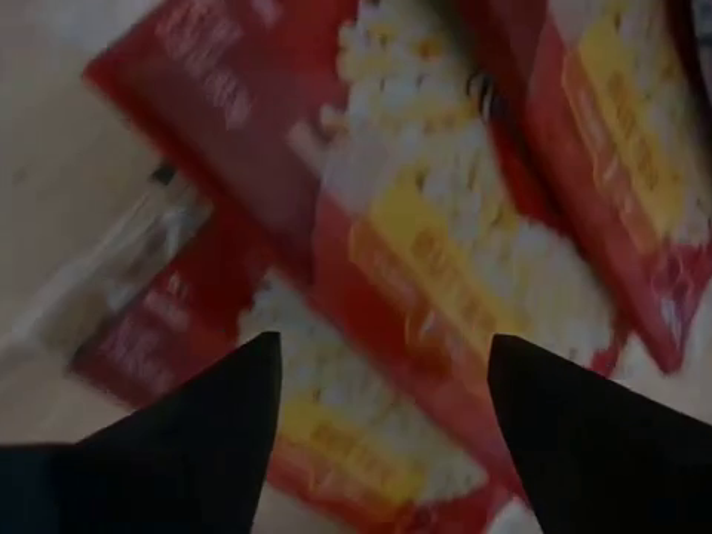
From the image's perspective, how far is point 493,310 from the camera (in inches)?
4.63

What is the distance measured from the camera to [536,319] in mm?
126

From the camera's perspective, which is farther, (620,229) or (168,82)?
(620,229)

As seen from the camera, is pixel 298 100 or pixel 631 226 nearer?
pixel 298 100

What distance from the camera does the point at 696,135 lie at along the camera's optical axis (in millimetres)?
126

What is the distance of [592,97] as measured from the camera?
0.107 metres

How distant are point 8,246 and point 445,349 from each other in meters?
0.102

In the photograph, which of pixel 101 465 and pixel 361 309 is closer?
pixel 101 465

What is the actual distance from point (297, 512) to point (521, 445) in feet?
0.342

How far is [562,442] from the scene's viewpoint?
0.252ft

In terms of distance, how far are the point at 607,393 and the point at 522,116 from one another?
0.193ft

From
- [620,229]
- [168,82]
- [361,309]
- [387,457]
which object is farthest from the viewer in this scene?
[387,457]

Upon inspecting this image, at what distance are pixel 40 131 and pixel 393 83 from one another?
0.075 meters

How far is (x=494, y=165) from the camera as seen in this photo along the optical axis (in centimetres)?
10.9

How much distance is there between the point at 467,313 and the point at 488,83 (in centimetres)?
5.1

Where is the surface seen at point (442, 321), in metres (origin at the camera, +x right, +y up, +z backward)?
(0.020, -0.012, -0.110)

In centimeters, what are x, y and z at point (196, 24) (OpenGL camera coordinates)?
(-2.5, 3.9, -7.6)

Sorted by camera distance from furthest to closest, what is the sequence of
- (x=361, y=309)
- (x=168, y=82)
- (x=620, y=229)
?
(x=620, y=229) > (x=361, y=309) > (x=168, y=82)

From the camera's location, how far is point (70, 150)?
0.103 m

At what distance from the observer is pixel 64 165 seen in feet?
0.340

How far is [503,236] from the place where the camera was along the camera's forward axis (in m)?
0.115

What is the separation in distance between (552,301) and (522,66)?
62 mm

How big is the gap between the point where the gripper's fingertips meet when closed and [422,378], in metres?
0.009

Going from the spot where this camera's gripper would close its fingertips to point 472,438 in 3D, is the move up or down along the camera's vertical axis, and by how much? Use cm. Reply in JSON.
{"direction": "down", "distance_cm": 2.4}

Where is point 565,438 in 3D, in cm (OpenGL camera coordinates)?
(3.3, -2.7, -7.6)

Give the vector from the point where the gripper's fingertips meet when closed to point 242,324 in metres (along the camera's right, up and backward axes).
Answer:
(-0.036, 0.006, -0.007)

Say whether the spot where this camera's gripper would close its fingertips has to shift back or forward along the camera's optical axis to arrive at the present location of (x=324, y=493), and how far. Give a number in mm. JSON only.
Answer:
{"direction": "forward", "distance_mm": 35}
